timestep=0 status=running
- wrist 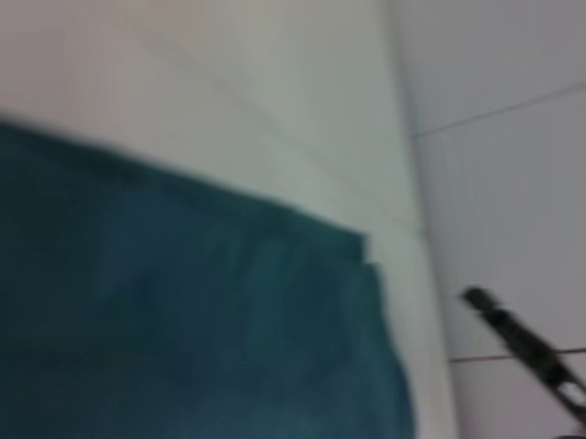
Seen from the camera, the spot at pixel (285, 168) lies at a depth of 525 mm.
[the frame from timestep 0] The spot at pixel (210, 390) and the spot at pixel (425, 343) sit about 497 mm from each other.
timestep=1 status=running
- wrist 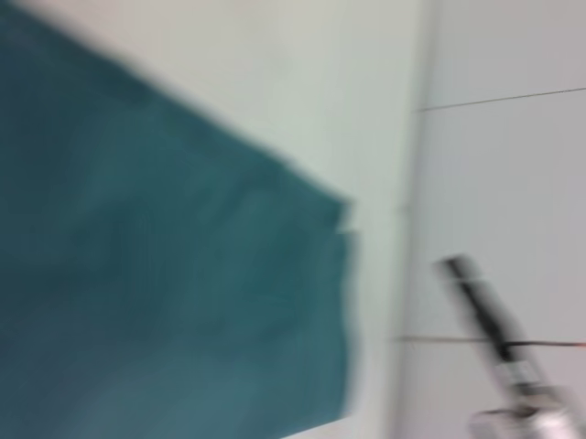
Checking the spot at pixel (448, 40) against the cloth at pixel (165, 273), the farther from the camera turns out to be the spot at pixel (448, 40).
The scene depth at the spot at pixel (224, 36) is 407 mm.
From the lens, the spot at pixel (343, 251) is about 625 mm away.
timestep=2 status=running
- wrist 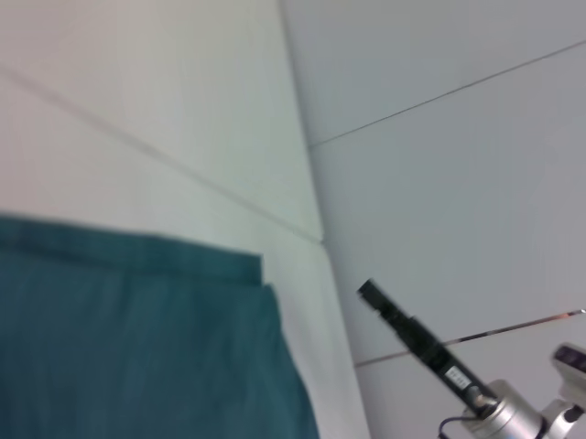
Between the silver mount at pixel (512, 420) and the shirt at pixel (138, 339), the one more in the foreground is the shirt.
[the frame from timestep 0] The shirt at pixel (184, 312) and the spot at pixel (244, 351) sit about 58 mm from each other.
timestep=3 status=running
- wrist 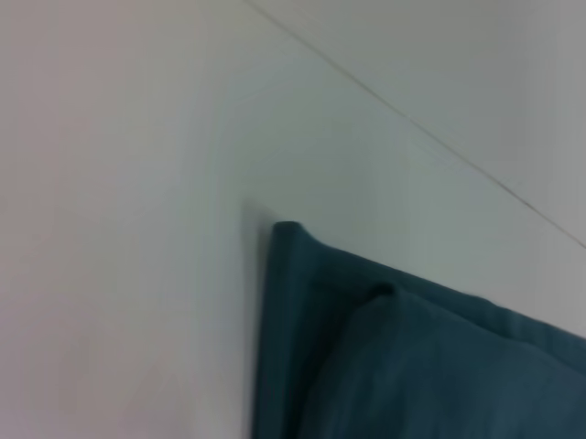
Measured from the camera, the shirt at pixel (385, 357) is 240 mm away.
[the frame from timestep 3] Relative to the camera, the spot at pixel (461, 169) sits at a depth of 391 mm.
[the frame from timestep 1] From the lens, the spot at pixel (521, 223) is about 857 mm away.
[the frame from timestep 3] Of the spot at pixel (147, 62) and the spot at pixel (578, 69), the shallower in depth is the spot at pixel (147, 62).
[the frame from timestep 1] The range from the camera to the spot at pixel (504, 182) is 886 mm.
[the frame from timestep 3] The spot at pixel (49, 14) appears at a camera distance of 224 mm.
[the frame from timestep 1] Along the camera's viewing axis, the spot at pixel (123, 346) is 313 mm out.
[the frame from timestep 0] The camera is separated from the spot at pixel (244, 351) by 380 mm.
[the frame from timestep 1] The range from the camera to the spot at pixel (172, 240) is 348 mm.
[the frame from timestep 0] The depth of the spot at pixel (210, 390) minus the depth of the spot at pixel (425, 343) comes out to -431 mm.
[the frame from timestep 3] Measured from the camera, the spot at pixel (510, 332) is 344 mm away.
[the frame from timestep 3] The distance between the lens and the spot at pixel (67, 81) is 219 mm.
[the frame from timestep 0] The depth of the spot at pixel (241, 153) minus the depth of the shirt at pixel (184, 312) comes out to 115 mm.
